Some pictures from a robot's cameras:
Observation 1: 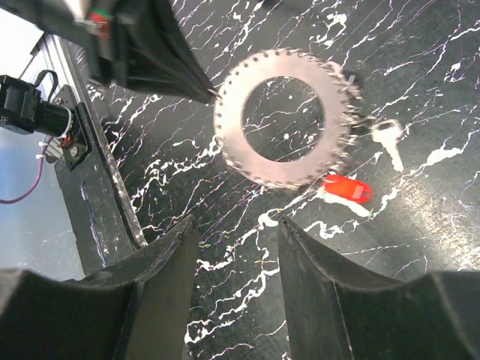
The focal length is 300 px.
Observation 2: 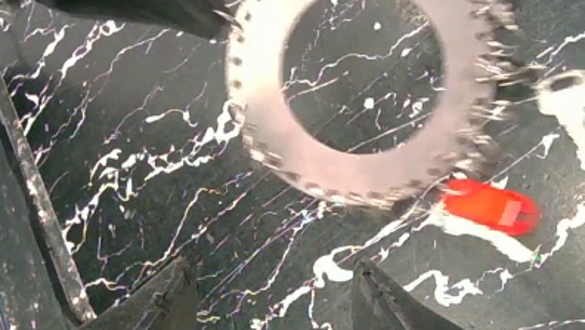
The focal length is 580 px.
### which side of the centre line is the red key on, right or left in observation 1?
right

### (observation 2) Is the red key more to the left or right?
right

